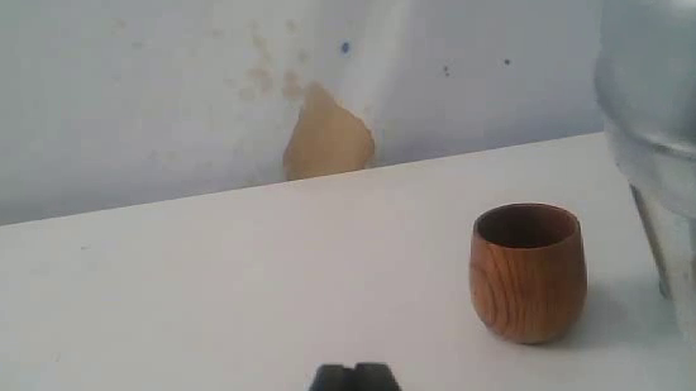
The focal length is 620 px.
the depth at the tan stain? Round it.
=> The depth is 75 centimeters.
How wide is the brown wooden cup from the gripper's point of view? Round it.
=> Looks like 7 centimeters.
How far off is the brown wooden cup from whoever took this picture? Round it.
=> Roughly 38 centimeters from the viewpoint.
